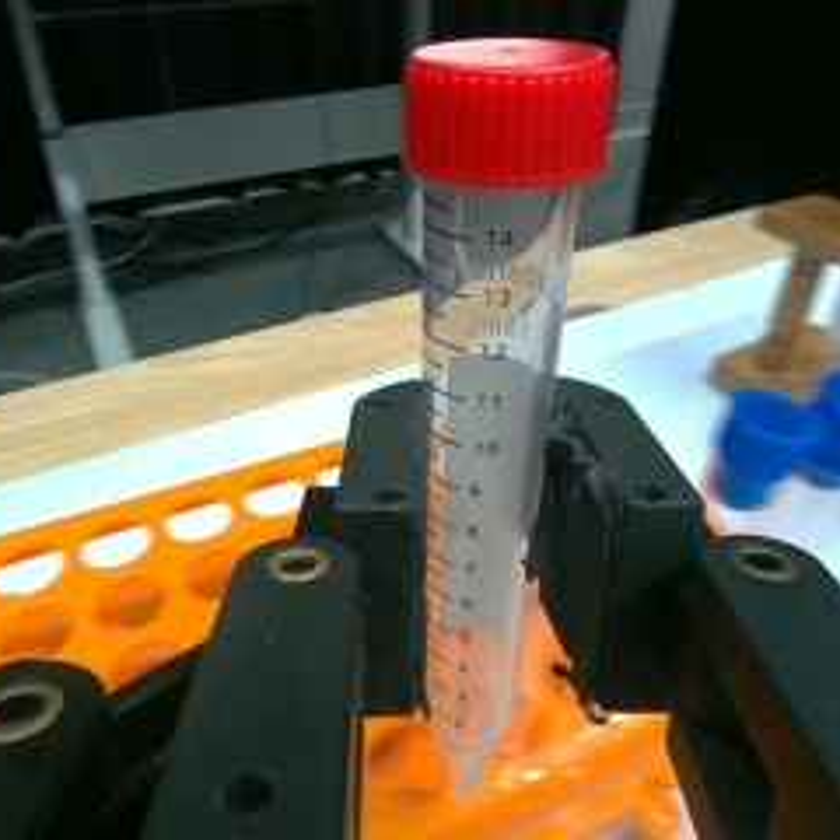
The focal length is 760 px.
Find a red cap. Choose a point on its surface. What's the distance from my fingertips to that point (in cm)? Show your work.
Where the fingertips would meet: at (477, 472), depth ~ 11.4 cm
Red cap: at (509, 96), depth ~ 5.8 cm
Ahead = object depth - fingertip depth = 5.8 - 11.4 = -5.6 cm
Right of the fingertips ~ -0.2 cm
Down from the fingertips ~ -3.3 cm
Total distance = sqrt(ahead**2 + right**2 + down**2) = sqrt((-5.6)**2 + (-0.2)**2 + (-3.3)**2) = 6.5 cm
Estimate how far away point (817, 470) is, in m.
0.148
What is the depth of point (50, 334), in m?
1.595
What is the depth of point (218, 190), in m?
2.085
